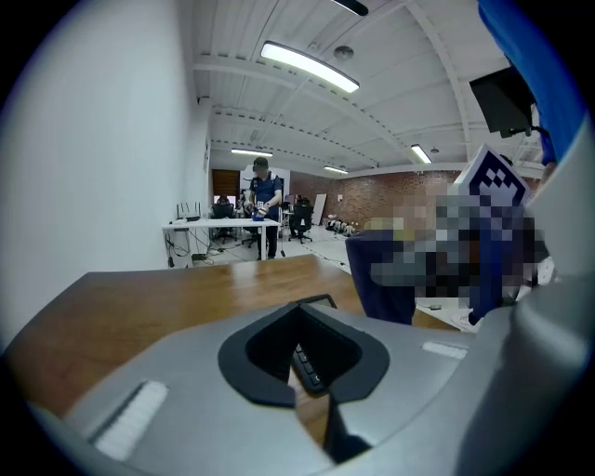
[INFO] depth reading for the spot at pixel (389,188): 419 cm.
[INFO] farther item, the spot at pixel (349,231) vs the spot at pixel (311,262): The spot at pixel (349,231).
[INFO] distance the spot at pixel (385,117) to the spot at pixel (311,262): 324 cm.
[INFO] the spot at pixel (235,271) depth estimate: 45 cm.
[INFO] point-to-point distance the spot at pixel (389,188)–the spot at pixel (235,271): 535 cm.
[INFO] the spot at pixel (292,291) depth from viewpoint: 36 cm.
[INFO] greater camera distance (the spot at pixel (385,117), the spot at pixel (375,138)): The spot at pixel (375,138).
[INFO] d(the spot at pixel (349,231), the spot at pixel (375,138)): 307 cm.
